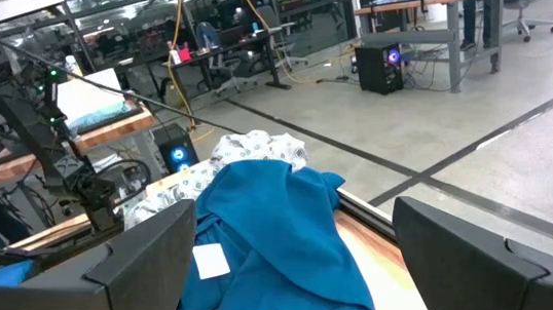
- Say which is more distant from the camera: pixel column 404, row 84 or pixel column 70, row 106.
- It's pixel column 404, row 84.
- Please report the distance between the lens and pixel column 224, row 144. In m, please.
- Around 0.63 m.
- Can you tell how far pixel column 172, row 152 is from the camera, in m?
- I'd say 2.38 m.
